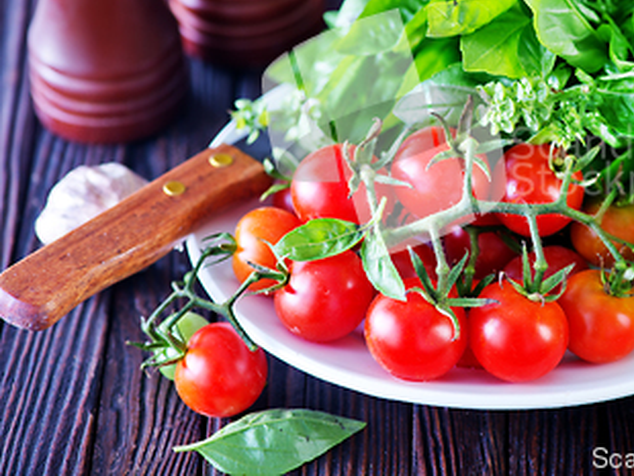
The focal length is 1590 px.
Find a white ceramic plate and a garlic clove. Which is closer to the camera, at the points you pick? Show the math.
White ceramic plate: pixel (479, 383), depth: about 53.2 cm
Garlic clove: pixel (84, 197), depth: about 59.6 cm
Depths: 53.2 < 59.6
Answer: white ceramic plate
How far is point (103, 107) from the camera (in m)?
0.643
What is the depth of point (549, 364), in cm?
52.6
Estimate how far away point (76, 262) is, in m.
0.545
